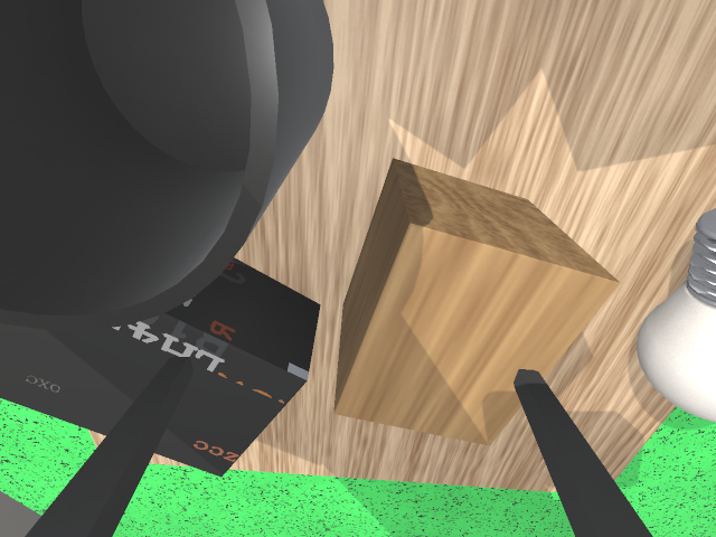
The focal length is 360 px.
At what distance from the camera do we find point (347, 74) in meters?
0.11

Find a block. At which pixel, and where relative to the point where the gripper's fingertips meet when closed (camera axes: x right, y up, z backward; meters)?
(458, 305), offset (0.025, 0.017, 0.005)

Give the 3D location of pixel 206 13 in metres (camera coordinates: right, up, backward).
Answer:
(-0.042, 0.071, -0.101)

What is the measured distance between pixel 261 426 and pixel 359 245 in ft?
0.25

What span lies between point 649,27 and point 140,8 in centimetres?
14.4

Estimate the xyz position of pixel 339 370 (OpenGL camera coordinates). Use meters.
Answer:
(-0.006, -0.034, -0.119)

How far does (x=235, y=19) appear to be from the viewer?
10.1 cm

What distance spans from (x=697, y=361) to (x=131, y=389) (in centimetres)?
19.1

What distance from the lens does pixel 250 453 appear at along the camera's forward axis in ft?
0.70

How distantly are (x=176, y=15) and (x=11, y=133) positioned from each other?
0.173 ft

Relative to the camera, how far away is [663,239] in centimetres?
13.8

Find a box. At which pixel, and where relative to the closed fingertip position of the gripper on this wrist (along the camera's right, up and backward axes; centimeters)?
[226,348], offset (-4.0, 0.1, -1.9)

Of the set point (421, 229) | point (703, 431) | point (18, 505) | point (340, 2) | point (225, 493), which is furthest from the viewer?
point (18, 505)

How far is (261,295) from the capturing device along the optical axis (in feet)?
0.45

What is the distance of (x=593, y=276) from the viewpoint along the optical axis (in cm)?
8.2

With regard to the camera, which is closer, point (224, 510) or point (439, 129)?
point (439, 129)

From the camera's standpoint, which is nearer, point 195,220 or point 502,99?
point 195,220

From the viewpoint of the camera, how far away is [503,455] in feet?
0.69

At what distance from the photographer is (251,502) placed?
242mm
